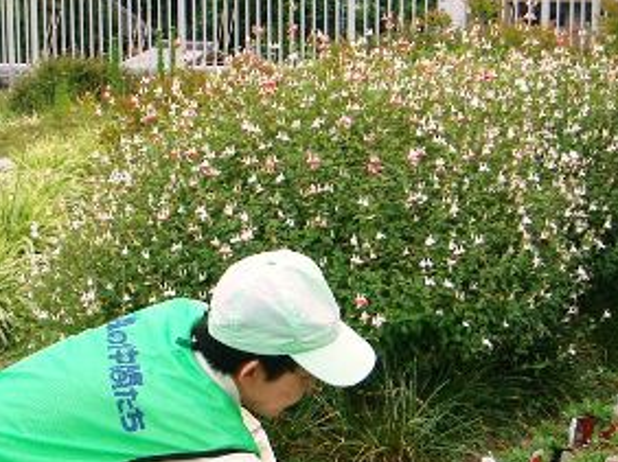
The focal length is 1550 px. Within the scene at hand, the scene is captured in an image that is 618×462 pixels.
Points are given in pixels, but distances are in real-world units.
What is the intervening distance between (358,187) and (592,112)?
1.60 metres

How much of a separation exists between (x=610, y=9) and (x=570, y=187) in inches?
211

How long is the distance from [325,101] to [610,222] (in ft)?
4.30

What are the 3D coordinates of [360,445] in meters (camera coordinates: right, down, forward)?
(0.17, 0.70, 5.05)

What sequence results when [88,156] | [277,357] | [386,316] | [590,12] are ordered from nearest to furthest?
[277,357]
[386,316]
[88,156]
[590,12]

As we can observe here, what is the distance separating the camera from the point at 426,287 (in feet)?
17.0

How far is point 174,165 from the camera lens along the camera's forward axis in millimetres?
5675

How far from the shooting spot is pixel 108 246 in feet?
17.8

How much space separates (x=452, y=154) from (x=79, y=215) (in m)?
1.46

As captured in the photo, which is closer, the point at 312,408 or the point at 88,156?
the point at 312,408

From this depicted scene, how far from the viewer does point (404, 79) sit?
20.5 ft

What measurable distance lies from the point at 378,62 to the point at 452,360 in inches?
73.5

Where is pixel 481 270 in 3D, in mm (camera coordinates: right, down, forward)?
(587, 137, 5377)

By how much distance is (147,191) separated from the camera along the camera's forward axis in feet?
18.3

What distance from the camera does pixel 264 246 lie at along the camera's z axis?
5250 millimetres

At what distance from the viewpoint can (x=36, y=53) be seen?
16888 millimetres

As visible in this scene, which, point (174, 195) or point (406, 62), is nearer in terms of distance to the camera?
point (174, 195)

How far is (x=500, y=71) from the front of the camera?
22.4 feet

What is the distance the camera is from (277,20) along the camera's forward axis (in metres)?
16.1

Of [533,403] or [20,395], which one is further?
[533,403]

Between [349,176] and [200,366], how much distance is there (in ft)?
6.56

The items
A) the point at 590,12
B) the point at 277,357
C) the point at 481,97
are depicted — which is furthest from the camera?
the point at 590,12

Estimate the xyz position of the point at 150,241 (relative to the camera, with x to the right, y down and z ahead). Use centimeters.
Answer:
(-55, 4, 539)
